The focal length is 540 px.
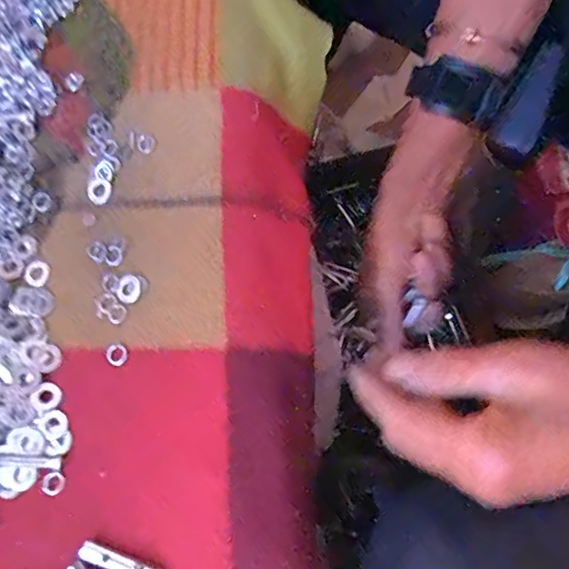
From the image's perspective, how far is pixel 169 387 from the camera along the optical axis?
12.07 inches

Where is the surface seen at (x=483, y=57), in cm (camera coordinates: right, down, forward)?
(13.2, -15.1, 35.9)

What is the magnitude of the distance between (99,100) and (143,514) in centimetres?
26.4

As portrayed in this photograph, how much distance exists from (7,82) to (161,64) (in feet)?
0.34

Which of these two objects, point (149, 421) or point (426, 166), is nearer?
point (149, 421)

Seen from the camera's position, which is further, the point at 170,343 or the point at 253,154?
the point at 253,154

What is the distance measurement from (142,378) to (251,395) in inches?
2.53

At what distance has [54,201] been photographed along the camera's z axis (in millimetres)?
352

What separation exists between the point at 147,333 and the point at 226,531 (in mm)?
118

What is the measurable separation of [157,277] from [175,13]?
0.20m

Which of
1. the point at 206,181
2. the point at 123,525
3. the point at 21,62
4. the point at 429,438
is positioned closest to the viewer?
the point at 429,438

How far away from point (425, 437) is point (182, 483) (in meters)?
0.14

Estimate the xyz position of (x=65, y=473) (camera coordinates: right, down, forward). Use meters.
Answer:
(-0.123, 0.106, 0.304)

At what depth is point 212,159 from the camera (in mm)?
337

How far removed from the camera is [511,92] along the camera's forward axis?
1.196 ft

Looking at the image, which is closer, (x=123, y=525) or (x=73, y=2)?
(x=123, y=525)

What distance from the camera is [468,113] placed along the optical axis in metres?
0.37

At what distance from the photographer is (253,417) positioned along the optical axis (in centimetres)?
30.0

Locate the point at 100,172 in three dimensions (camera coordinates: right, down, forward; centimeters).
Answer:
(-11.8, -7.2, 34.7)

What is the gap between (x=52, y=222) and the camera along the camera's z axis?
1.151ft

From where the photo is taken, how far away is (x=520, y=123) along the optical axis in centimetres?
36.9

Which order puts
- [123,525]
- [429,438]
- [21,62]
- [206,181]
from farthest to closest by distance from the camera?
[21,62] → [206,181] → [123,525] → [429,438]

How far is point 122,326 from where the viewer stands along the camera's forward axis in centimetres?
32.1
